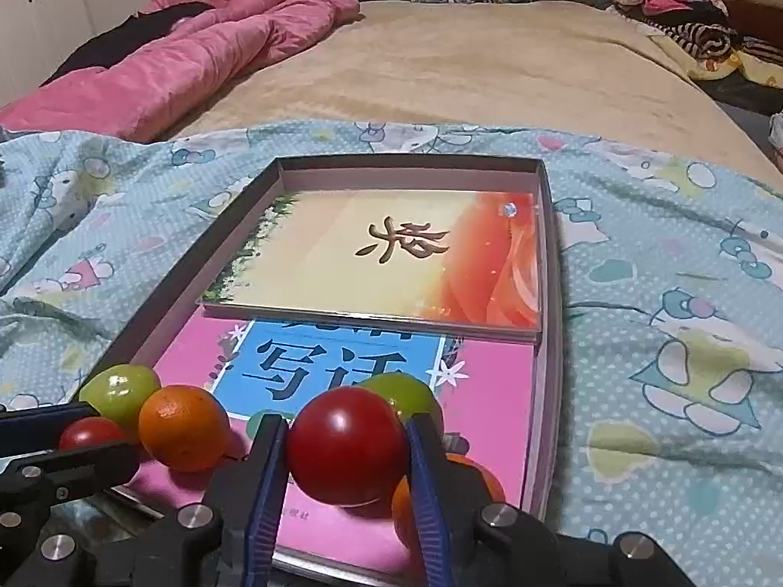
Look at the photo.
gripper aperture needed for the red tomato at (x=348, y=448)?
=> ~1.2 inches.
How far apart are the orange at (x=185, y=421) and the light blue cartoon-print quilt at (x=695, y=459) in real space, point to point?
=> ~9.0 inches.
